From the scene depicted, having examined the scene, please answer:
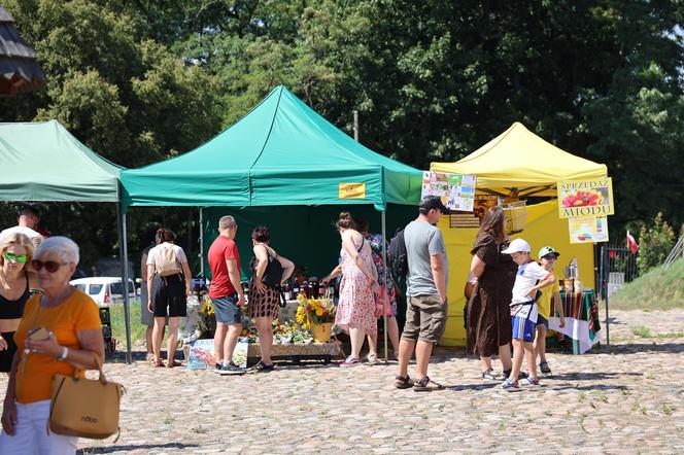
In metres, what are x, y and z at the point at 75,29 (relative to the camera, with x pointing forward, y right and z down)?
(34.19, -8.24, -6.14)

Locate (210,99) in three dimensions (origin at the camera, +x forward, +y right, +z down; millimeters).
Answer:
(36312, -4319, -4218)

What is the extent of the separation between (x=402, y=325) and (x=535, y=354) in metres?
5.88

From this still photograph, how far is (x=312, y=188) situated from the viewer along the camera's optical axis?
1292cm

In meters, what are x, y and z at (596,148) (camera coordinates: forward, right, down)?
(33.41, 7.71, -2.38)

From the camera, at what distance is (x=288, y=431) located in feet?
28.0

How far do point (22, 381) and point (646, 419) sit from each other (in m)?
5.46

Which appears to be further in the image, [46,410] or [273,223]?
[273,223]

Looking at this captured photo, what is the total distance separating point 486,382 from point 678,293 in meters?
15.1

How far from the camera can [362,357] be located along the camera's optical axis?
13.9m

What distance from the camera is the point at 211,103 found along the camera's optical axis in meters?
36.4

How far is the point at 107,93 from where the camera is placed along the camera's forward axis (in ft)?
109

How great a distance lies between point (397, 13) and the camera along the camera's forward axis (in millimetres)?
35531

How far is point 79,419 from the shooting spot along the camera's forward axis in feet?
16.1

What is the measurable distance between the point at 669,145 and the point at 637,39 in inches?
140

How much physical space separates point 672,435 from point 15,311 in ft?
15.8

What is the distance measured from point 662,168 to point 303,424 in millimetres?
27204

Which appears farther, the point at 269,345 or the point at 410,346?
the point at 269,345

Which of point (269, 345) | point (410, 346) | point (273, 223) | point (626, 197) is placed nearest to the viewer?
point (410, 346)

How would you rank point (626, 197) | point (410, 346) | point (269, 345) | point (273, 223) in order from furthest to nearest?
point (626, 197) > point (273, 223) > point (269, 345) > point (410, 346)

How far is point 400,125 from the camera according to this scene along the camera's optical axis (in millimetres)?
35062

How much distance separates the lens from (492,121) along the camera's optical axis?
1373 inches

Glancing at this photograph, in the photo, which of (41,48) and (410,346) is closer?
(410,346)
